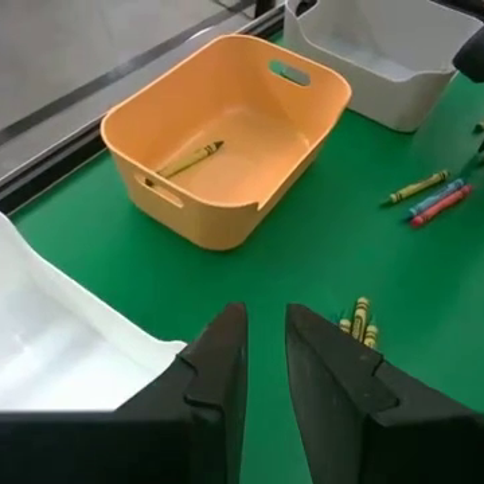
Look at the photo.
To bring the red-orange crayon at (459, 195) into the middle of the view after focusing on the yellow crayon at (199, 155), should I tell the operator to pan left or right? right
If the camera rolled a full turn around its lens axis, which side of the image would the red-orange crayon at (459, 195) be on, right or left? right
